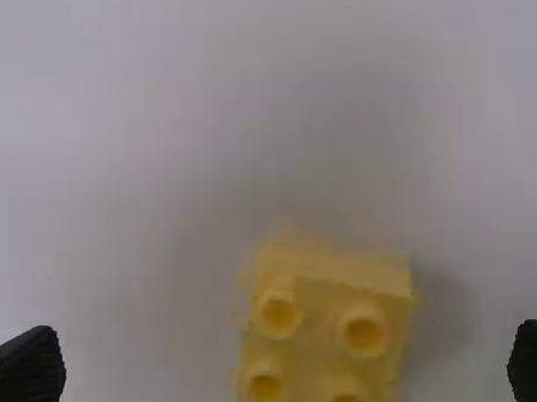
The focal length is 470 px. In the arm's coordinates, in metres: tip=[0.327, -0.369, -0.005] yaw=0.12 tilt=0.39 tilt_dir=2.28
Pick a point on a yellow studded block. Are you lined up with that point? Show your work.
Yellow studded block: pixel (314, 361)
Where the gripper would land: (287, 349)
Error right in the picture ≈ 0.006 m
Error up in the picture ≈ -0.003 m
Picture right, in the arm's axes = (cos(yaw), sin(yaw)) = (cos(0.12), sin(0.12)) = (0.993, 0.120)
Picture up, in the arm's axes = (-sin(yaw), cos(yaw)) = (-0.120, 0.993)
Move = error right * picture right + error up * picture up = 0.006 * (0.993, 0.120) + (-0.003) * (-0.120, 0.993) = (0.006, -0.002) m
Target = tip + move = (0.327, -0.369) + (0.006, -0.002) = (0.333, -0.371) m
Distance to move = sqrt(0.006^2 + (-0.002)^2) = 0.006 m
Lined up (within 0.02 m)? 0.006 < 0.02, so yes
